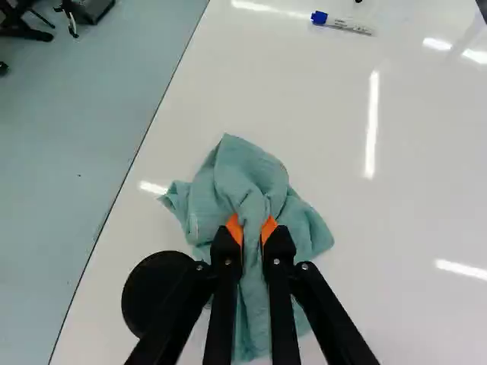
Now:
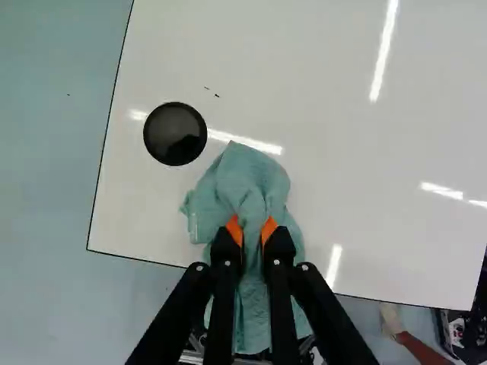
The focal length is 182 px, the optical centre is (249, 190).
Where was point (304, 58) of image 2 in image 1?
[324, 201]
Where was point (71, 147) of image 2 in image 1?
[66, 228]
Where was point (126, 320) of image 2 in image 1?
out of view
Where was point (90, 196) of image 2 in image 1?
[70, 285]
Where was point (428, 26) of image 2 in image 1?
[452, 163]
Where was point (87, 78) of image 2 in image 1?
[101, 163]
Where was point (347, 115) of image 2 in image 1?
[385, 271]
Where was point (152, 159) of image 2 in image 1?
[127, 331]
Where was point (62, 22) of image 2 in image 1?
[91, 115]
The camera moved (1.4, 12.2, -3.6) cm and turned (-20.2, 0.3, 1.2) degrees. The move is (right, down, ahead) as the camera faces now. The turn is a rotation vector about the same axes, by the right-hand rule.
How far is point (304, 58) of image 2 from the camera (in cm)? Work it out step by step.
Same point in image 1: (324, 201)
Lens distortion: small
Without the rotation = (324, 201) rotated by (20.2, -0.3, -1.2) degrees = (326, 134)
Shift in y = 134 - 58 = 76 px
Pixels from centre = 134 - 190 = -56 px
Depth = (focal length * move down - pixels from centre * move ahead) / shift = (182 * 12.2 - (-56) * (-3.6)) / 76 = (2220.4 - 201.6) / 76 = 2018.8 / 76 = 26.6 cm
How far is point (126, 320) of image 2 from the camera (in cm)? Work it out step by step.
Same point in image 1: out of view, so can't triangulate
Depth by eye ~ 100.9 cm
